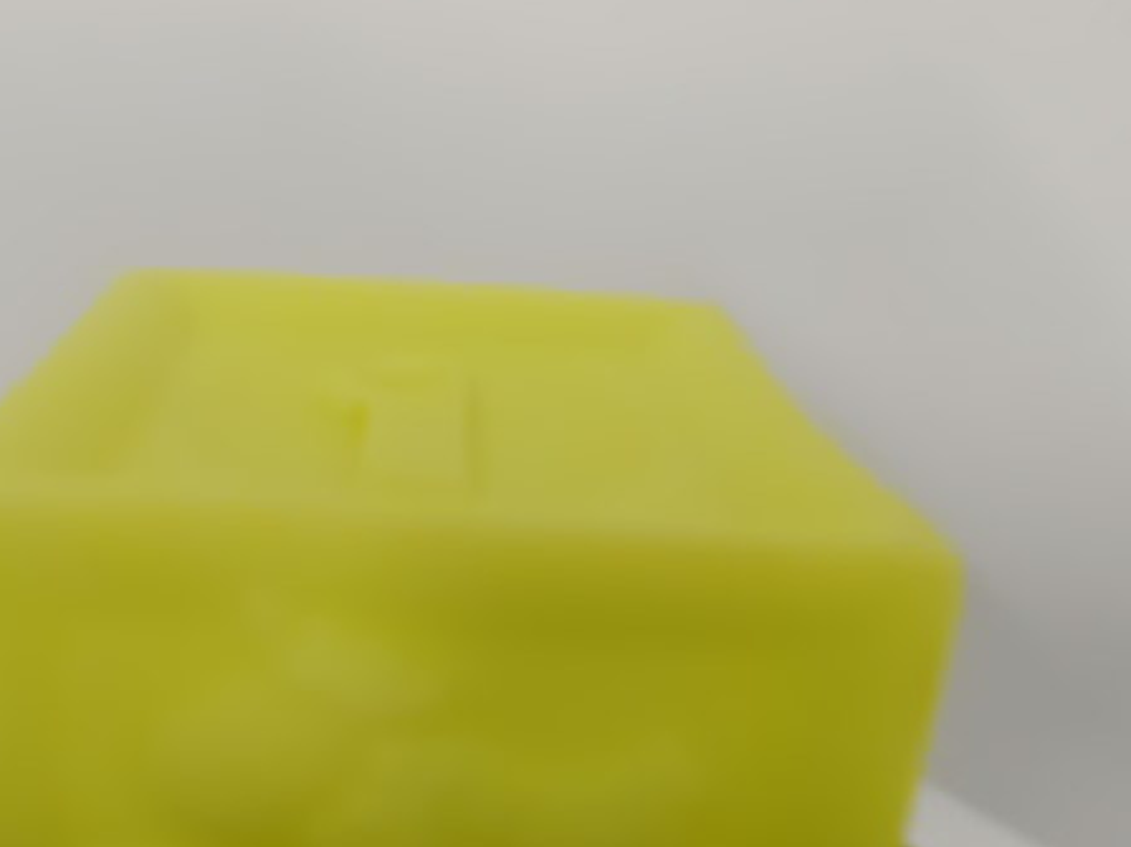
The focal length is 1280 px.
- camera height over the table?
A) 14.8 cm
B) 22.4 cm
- B
